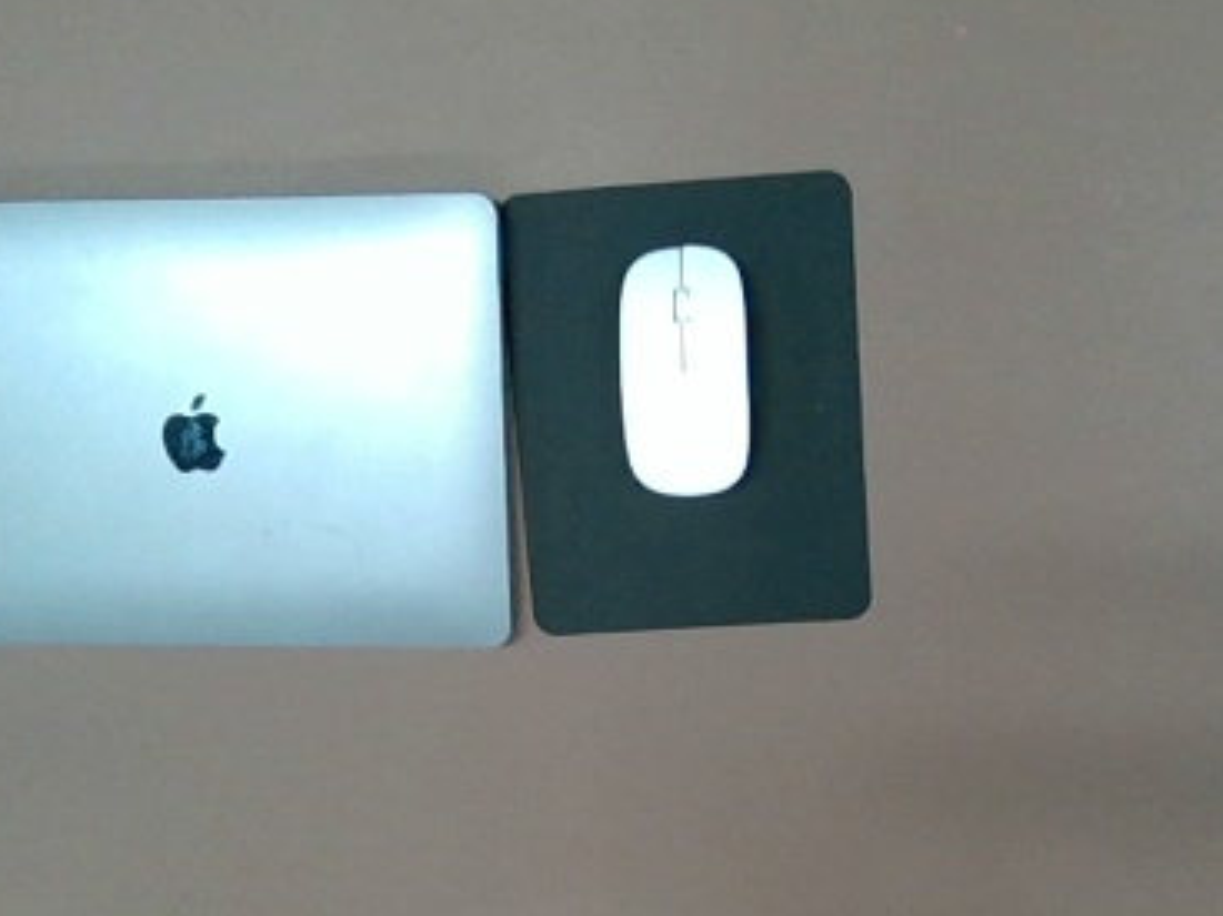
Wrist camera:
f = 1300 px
From the viewpoint of this photo, the silver laptop is 24.1 inches away.
The breadth of the mouse is about 2.3 inches.
Tip to tip, the mouse measures about 4.5 inches.
